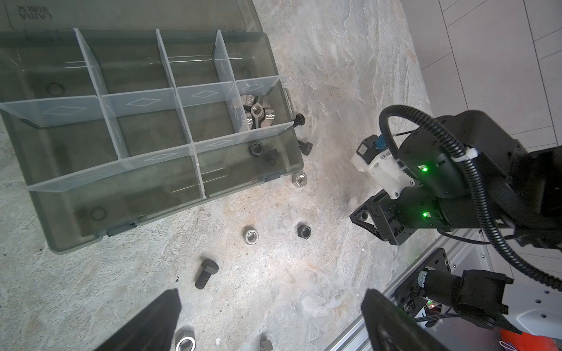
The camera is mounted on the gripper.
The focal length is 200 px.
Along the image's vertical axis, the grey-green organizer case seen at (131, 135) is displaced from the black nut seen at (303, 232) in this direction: up.
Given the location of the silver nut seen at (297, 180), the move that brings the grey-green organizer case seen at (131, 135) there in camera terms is 22.5 centimetres right, 5.3 centimetres down and 8.6 centimetres forward.
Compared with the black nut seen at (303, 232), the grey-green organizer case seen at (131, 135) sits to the left in the photo.
